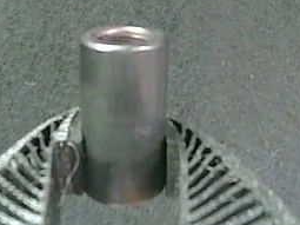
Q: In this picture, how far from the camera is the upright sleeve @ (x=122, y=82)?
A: Roughly 11.5cm.
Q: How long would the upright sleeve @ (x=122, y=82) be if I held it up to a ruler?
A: Roughly 4.0cm.
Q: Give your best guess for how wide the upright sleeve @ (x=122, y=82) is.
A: Roughly 2.0cm.
